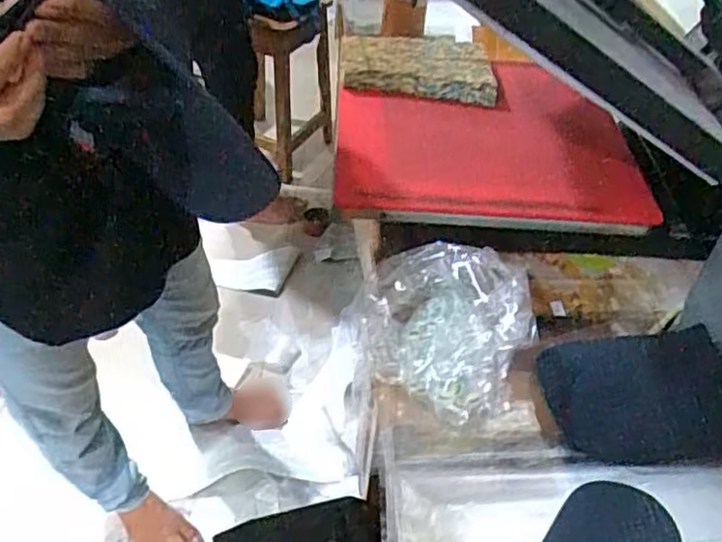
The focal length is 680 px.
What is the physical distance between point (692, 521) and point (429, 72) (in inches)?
24.18

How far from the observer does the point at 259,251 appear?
186.9 centimetres

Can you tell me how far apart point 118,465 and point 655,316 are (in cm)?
94.4

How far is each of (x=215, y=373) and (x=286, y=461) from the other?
23.4cm

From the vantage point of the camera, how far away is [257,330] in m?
1.70

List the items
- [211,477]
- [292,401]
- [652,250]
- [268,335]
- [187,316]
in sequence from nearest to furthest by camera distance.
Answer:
[652,250] → [187,316] → [211,477] → [292,401] → [268,335]

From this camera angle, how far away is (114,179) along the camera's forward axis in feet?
2.23

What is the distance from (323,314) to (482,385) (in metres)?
1.10

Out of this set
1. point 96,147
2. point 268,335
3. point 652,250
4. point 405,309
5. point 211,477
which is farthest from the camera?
point 268,335

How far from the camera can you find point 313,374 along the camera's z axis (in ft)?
5.22

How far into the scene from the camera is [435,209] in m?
0.76

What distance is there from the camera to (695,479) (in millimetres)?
614

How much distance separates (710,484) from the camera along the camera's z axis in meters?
0.61

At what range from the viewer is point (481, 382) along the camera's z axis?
670 mm

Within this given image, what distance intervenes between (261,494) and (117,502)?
0.27m

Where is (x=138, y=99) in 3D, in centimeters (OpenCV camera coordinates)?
(-19.1, -14.7, 58.9)

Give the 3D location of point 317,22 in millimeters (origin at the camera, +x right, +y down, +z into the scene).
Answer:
(-116, -662, 1815)

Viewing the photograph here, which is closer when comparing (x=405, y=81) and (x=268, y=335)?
(x=405, y=81)

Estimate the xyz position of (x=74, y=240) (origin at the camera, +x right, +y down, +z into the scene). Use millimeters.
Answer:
(-303, -32, 728)

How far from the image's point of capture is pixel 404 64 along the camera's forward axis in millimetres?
921

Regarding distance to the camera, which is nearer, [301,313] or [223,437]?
[223,437]

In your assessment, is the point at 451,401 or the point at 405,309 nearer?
the point at 451,401

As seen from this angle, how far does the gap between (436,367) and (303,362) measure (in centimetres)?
99.7
